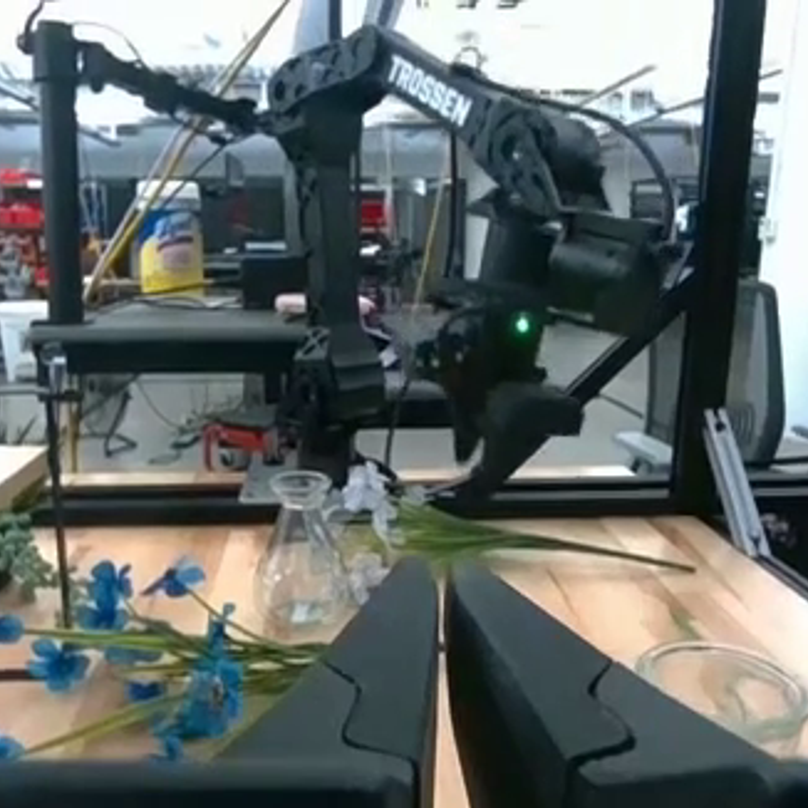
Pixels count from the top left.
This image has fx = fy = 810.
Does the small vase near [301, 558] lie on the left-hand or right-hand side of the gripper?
Hmm, left.
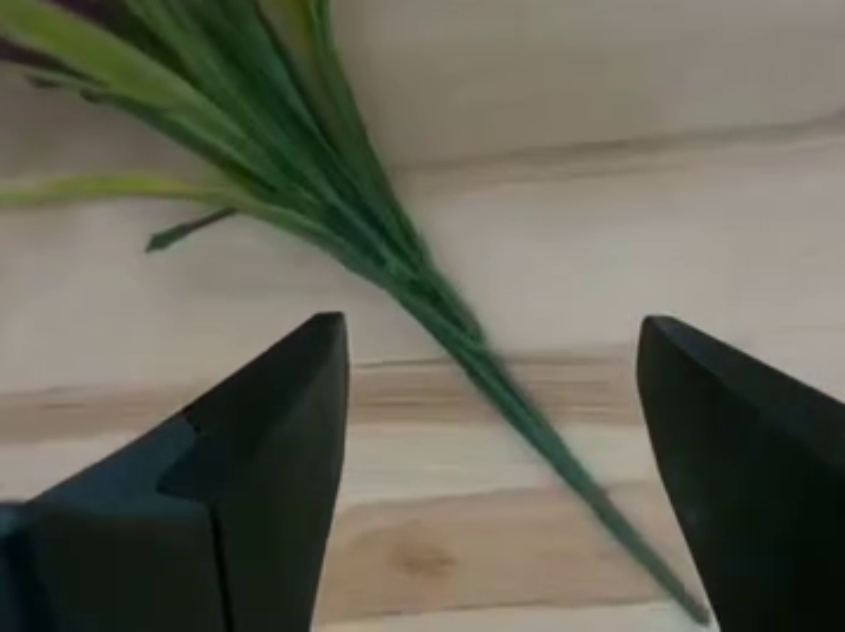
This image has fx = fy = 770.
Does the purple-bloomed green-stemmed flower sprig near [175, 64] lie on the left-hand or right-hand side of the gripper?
Hmm, left.
